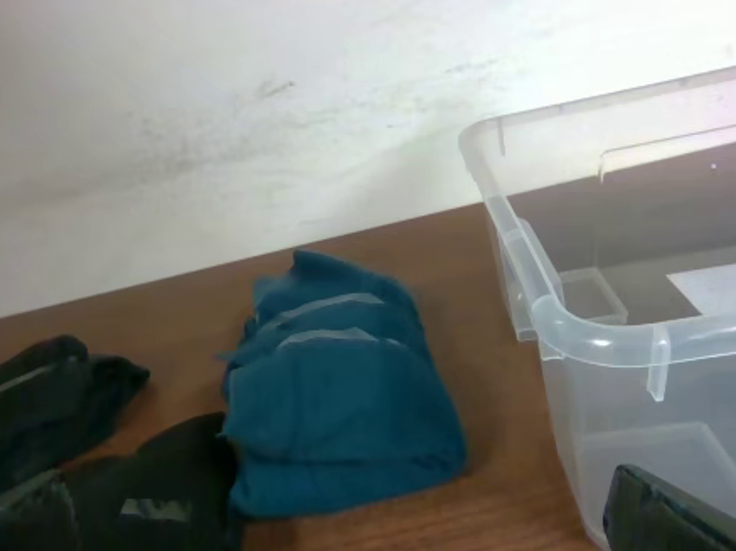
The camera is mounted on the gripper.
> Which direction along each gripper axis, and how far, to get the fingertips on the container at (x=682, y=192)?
251 millimeters right, 31 millimeters down, 330 millimeters forward.
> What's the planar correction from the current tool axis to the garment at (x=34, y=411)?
223 millimeters left, 168 millimeters down.
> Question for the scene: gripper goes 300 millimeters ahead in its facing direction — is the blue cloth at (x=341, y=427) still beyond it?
No.
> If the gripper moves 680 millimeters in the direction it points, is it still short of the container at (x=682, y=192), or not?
No.
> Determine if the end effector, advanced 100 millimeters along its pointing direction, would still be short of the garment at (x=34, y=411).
Yes.
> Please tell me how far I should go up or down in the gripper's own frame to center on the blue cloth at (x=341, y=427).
105 millimeters down.
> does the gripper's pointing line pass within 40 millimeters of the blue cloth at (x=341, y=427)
No.
